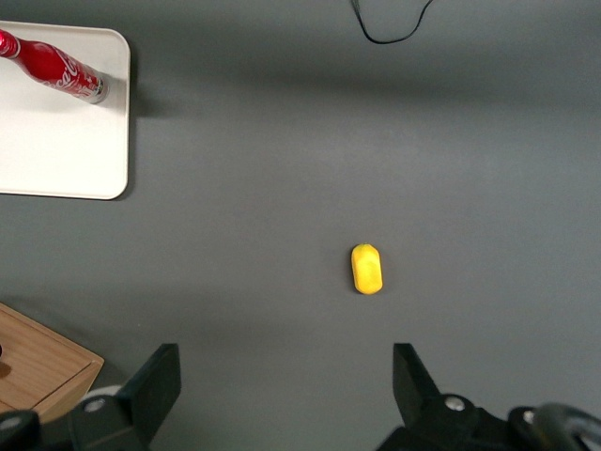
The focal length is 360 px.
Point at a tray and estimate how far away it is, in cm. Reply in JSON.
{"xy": [65, 151], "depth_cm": 58.5}
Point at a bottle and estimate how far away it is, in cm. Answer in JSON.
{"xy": [57, 69], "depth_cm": 46.8}
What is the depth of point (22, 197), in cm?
59.1
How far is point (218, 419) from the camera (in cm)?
63.2
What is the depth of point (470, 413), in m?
0.09
